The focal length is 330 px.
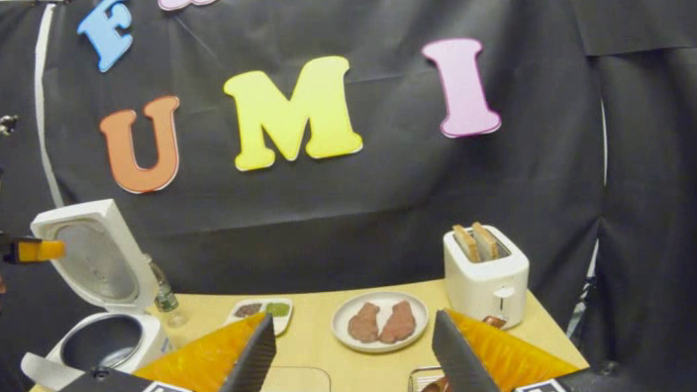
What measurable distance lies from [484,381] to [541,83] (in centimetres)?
95.8

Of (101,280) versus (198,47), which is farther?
(198,47)

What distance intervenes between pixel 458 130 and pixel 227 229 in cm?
73.0

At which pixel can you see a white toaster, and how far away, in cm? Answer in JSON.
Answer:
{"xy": [486, 276], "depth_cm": 49.1}

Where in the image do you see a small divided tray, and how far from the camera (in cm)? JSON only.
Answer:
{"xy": [279, 311], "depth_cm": 71.3}

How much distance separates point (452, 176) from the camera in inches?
32.85

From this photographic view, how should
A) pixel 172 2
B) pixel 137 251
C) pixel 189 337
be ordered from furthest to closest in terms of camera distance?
1. pixel 172 2
2. pixel 189 337
3. pixel 137 251

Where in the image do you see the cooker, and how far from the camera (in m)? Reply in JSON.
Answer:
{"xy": [102, 336], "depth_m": 0.439}

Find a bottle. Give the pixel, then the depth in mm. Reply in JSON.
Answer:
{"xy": [165, 297], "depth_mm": 644}

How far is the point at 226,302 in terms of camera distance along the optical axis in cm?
79.1

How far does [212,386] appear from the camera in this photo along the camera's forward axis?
0.253 feet

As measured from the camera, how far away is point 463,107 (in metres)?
0.795

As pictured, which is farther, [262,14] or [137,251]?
[262,14]

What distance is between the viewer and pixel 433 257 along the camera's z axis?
0.890 metres

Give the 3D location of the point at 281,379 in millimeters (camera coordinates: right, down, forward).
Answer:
(-124, 389, 490)

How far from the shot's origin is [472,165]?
823 mm

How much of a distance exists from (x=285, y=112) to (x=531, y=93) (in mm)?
709

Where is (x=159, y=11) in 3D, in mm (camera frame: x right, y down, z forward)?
(-607, -673, 713)

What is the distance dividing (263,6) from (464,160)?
77.5 cm

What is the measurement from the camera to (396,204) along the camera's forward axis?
2.813ft

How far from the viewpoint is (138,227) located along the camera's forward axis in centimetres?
86.4
